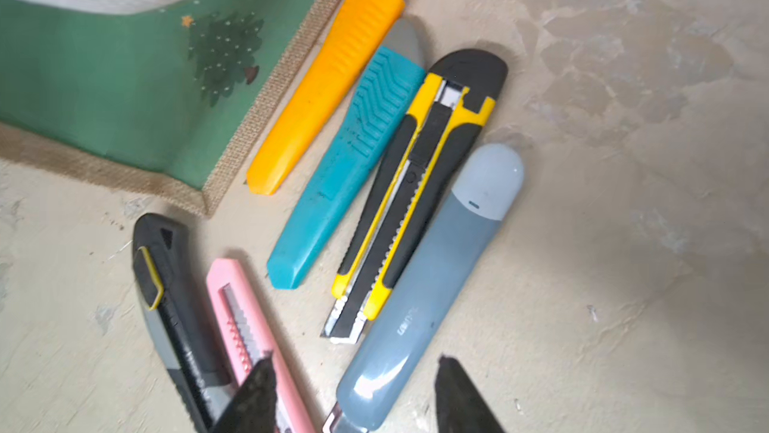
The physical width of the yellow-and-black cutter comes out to 3.4 cm.
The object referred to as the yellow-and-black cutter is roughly 16.8 cm long.
